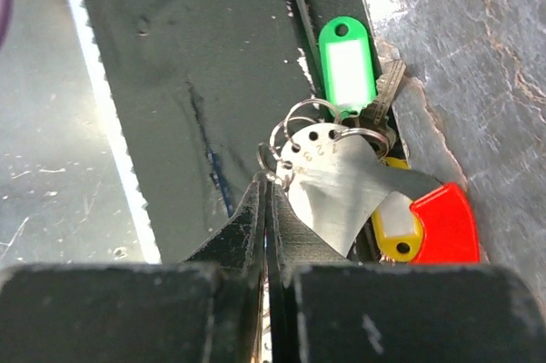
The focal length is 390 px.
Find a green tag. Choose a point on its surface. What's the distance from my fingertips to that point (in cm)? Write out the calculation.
Where the fingertips would meet: at (265, 192), depth ≈ 14.9 cm
Green tag: at (343, 38), depth ≈ 16.4 cm
Forward = object depth - fingertip depth = 16.4 - 14.9 = 1.5 cm
Right of the fingertips ≈ 3.2 cm
Down from the fingertips ≈ -6.3 cm
Distance = √(forward² + right² + down²) = √(1.5² + 3.2² + (-6.3)²) = 7.2 cm
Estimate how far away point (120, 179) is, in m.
0.227
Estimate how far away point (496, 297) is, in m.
0.032
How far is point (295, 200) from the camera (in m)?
0.172
